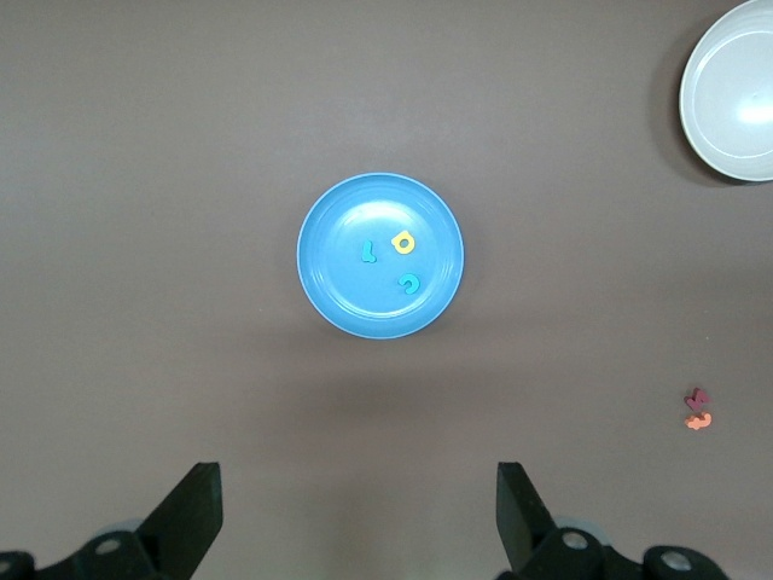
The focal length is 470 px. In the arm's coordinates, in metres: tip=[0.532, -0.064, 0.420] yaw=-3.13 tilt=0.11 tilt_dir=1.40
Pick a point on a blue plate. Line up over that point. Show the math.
Blue plate: pixel (349, 290)
Going straight down, the gripper lands at: (388, 279)
Error right in the image ~ -0.048 m
Error up in the image ~ -0.012 m
Image right, in the arm's axes = (cos(yaw), sin(yaw)) = (cos(-3.13), sin(-3.13)) = (-1.000, -0.012)
Image up, in the arm's axes = (-sin(yaw), cos(yaw)) = (0.012, -1.000)
Move = error right * image right + error up * image up = -0.048 * (-1.000, -0.012) + (-0.012) * (0.012, -1.000) = (0.048, 0.013) m
Target = tip + move = (0.532, -0.064) + (0.048, 0.013) = (0.580, -0.051) m
Distance to move = sqrt(0.048**2 + 0.013**2) = 0.050 m
Lined up to begin with (within 0.02 m)? 0.050 >= 0.02, so no
